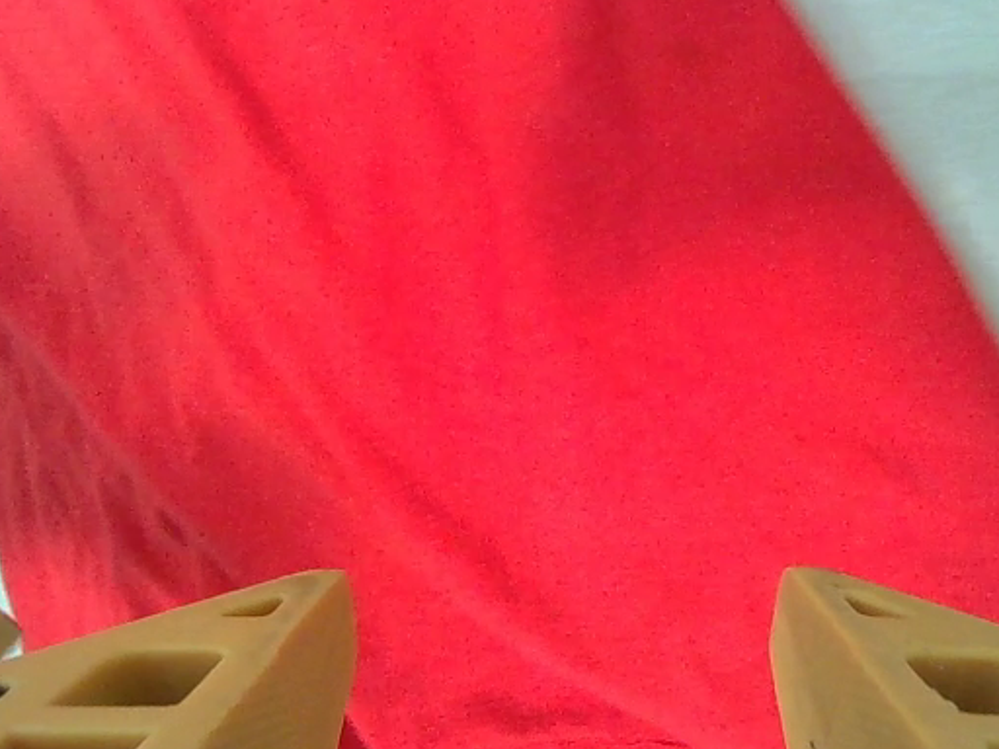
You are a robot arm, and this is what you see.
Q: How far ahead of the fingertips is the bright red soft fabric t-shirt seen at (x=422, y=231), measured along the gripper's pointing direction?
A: around 12 cm
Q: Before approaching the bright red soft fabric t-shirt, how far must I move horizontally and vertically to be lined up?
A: 4 cm left, 1 cm up
